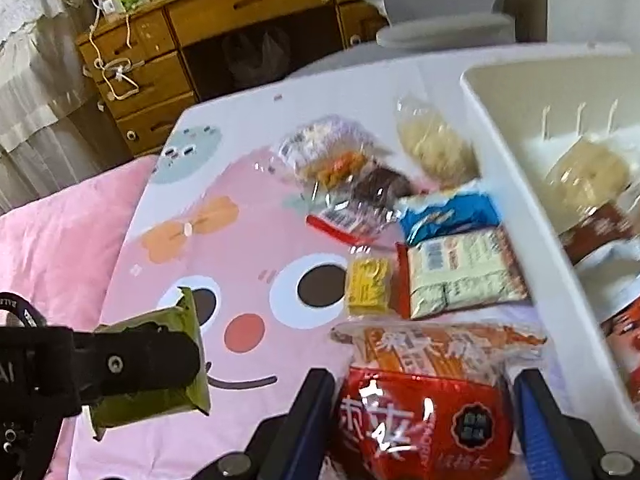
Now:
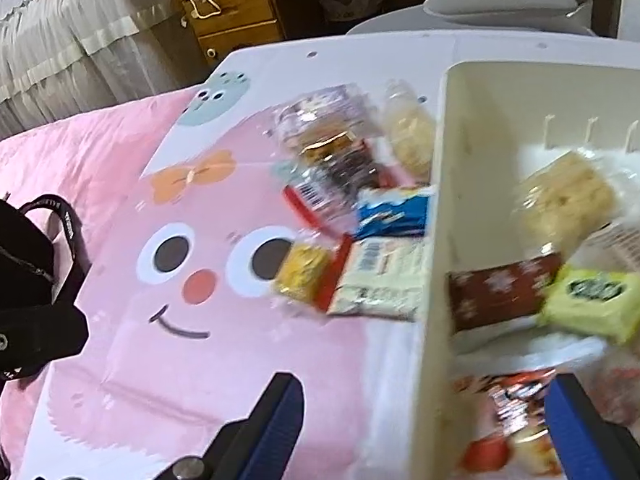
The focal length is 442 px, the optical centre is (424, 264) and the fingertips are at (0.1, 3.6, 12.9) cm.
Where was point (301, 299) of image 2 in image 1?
[381, 311]
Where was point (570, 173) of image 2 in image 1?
[590, 152]
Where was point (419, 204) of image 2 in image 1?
[464, 200]
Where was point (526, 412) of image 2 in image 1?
out of view
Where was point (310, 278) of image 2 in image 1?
[384, 287]
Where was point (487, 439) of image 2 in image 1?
out of view
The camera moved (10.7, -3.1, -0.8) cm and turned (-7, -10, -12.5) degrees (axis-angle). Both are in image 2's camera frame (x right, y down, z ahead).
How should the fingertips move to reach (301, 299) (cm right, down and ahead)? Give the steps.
In image 1: (381, 311)
Lens distortion: small
Corrected for the turn = (381, 311) rotated by (7, 10, 12.5) degrees = (455, 255)
Shift in x = 455 − 301 = 154 px
Pixels from centre = 455 − 424 = 31 px
Depth = (focal length × move right − pixels from centre × move ahead) ÷ shift = (442 × 10.7 − 31 × (-0.8)) ÷ 154 = (4729.4 − (-24.8)) ÷ 154 = 4754.2 ÷ 154 = 30.9 cm
Right of the camera ≈ -8.8 cm
Down from the camera ≈ 2.5 cm
Offset = (right, down, depth) − fingertips = (-8.8, 2.5, 30.9) − (0.1, 3.6, 12.9) = (-8.9, -1.1, 18.0) cm
Is that point where the fingertips would close? no
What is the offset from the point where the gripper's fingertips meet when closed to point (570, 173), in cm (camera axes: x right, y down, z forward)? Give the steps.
In image 1: (590, 152)
Lens distortion: noticeable, but triangulation still works here
Corrected for the turn = (590, 152) rotated by (7, 10, 12.5) degrees = (723, 133)
Shift in x = 723 − 570 = 153 px
Pixels from centre = 723 − 424 = 299 px
Depth = (focal length × move right − pixels from centre × move ahead) ÷ shift = (442 × 10.7 − 299 × (-0.8)) ÷ 153 = (4729.4 − (-239.2)) ÷ 153 = 4968.6 ÷ 153 = 32.5 cm
Right of the camera ≈ 11.4 cm
Down from the camera ≈ -7.1 cm
Offset = (right, down, depth) − fingertips = (11.4, -7.1, 32.5) − (0.1, 3.6, 12.9) = (11.3, -10.7, 19.6) cm
Is that point where the fingertips would close? no
